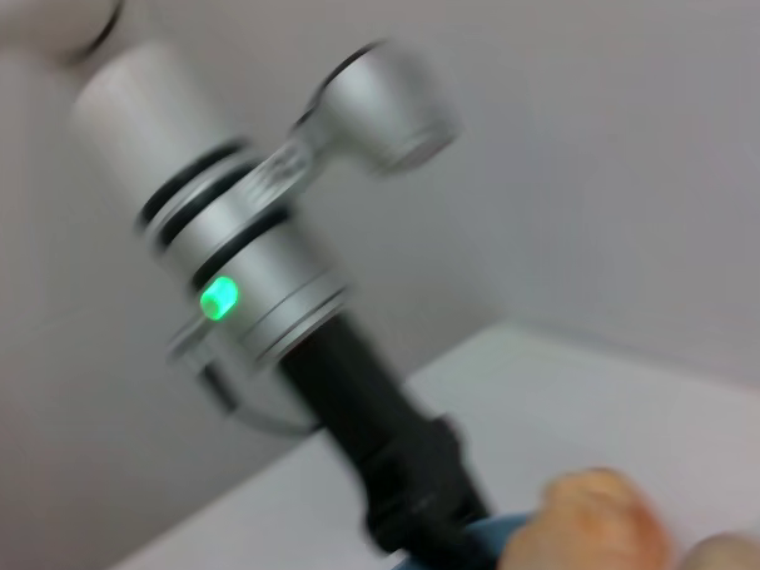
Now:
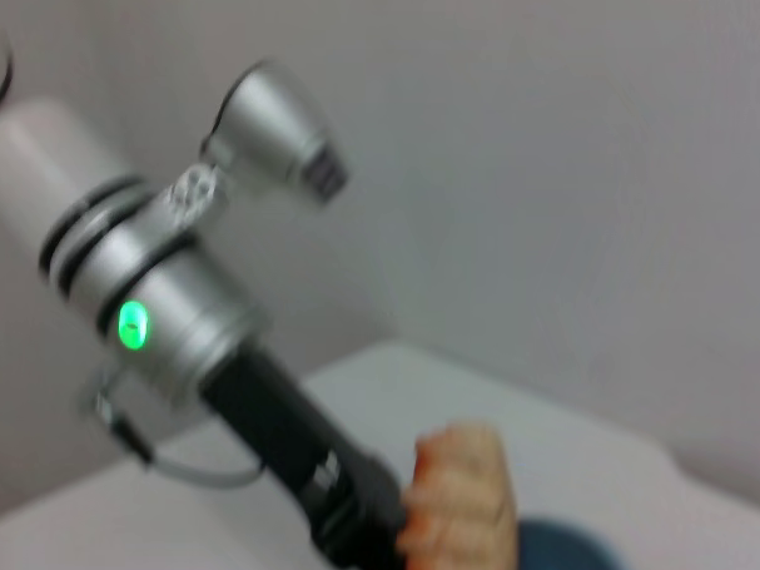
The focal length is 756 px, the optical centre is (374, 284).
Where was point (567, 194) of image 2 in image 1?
[686, 124]
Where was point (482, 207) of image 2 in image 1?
[593, 149]
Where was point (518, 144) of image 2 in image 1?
[625, 78]
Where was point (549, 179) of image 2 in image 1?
[663, 111]
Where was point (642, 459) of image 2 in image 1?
out of view
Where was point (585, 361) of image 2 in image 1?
[724, 296]
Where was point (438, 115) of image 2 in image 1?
[535, 60]
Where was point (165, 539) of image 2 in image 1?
[321, 511]
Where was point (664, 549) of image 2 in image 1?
out of view
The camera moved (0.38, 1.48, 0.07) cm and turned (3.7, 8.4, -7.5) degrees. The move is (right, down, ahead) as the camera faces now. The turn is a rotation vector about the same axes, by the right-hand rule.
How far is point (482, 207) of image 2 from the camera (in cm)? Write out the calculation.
Same point in image 1: (593, 149)
Lens distortion: small
Without the rotation = (593, 149) rotated by (-3.7, -8.4, 7.5) degrees = (488, 224)
Parallax in y = 224 - 207 = 17 px
Pixels from centre = 224 - 284 = -60 px
Depth = (focal length · move down - pixels from centre · move ahead) / parallax = (756 · 1.48 - (-60) · 0.07) / 17 = (1118.88 - (-4.2)) / 17 = 1123.08 / 17 = 66.1 cm
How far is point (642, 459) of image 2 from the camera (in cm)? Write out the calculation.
Same point in image 1: out of view, so can't triangulate
Depth ≈ 57.9 cm
